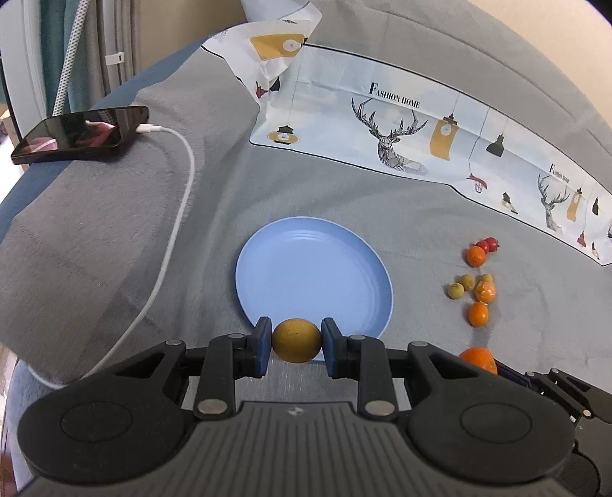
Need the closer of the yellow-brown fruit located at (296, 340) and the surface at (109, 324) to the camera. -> The yellow-brown fruit located at (296, 340).
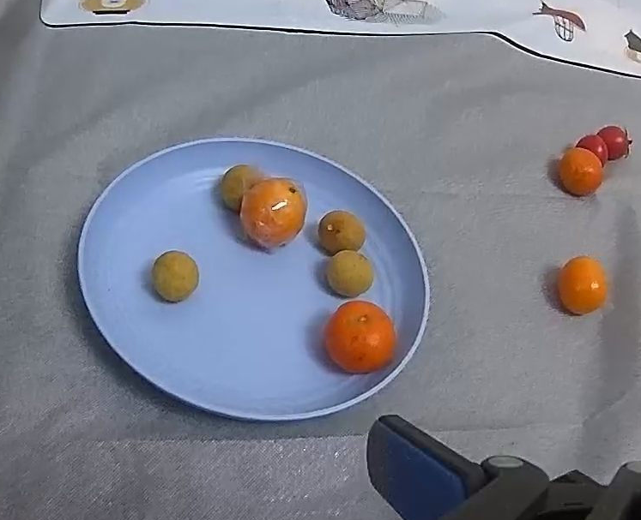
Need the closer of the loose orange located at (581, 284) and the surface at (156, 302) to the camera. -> The surface at (156, 302).
